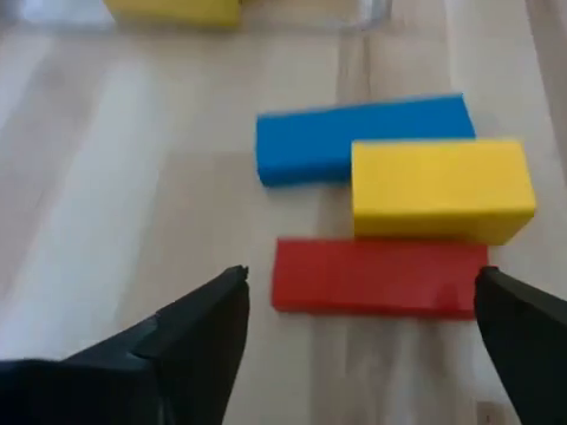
Moving your eyes downward from the top of the picture, which do you hit first: the yellow block located at [437, 189] or the red block located at [395, 278]?
the yellow block

If you index the photo as a matrix with rows counted from the top, does the red block located at [395, 278] sit in an earlier row than the blue block located at [304, 148]?
no

Mirror the photo across its vertical centre line. From the blue block located at [304, 148], which way is the red block located at [395, 278] now, right or left?
left

Would pulling the blue block located at [304, 148] toward the red block located at [395, 278] mean dragging it to the left in the image?
no

